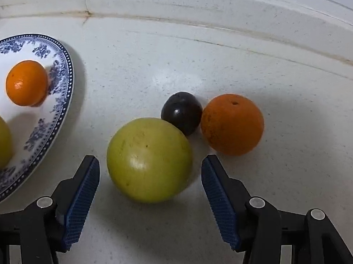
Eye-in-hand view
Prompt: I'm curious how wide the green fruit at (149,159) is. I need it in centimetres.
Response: It's about 4.5 centimetres across.

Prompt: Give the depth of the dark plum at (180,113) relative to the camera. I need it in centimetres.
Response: About 14.0 centimetres.

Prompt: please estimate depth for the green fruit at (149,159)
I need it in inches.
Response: Roughly 4.0 inches from the viewpoint.

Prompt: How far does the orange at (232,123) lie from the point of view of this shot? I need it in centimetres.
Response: The orange at (232,123) sits about 12.2 centimetres away.

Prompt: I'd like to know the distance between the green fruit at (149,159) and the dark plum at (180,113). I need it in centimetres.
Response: About 4.7 centimetres.

